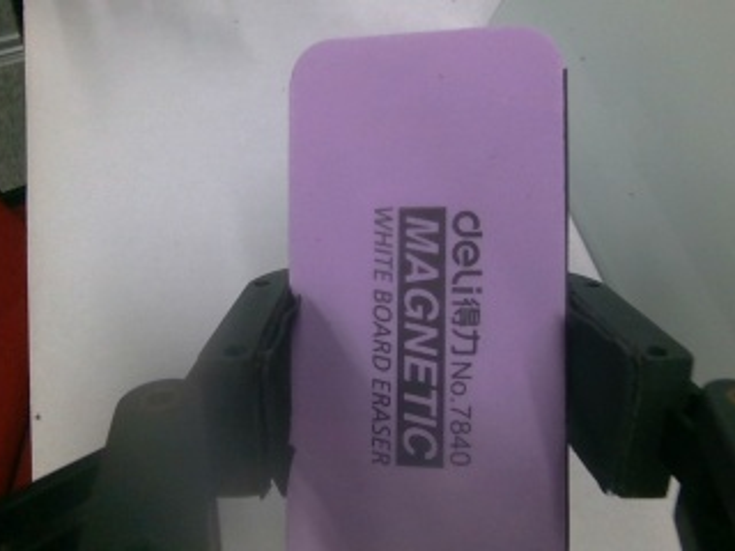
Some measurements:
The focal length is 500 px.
Checking: how far is the eraser at (426,299) from my camera right now?
A. 0.053 meters B. 0.078 meters

B.

So how far away from us is the point at (483,102) in this picture?
A. 0.116 meters B. 0.054 meters C. 0.079 meters

C.

checking depth order, the point at (497,476) or the point at (219,276) nearer the camera?
A. the point at (497,476) B. the point at (219,276)

A.

Camera distance of the point at (602,444)?
A. 0.071 meters B. 0.143 meters

A.

Checking: how far is the point at (566,329) from my camera right now?
A. 0.046 meters B. 0.078 meters

B.

how far is it the eraser at (426,299) to the point at (602,444)
A. 0.017 meters B. 0.033 meters C. 0.066 meters D. 0.131 meters

B.

the camera and the point at (619,363) more than 0.027 meters apart?
A. No B. Yes

B.

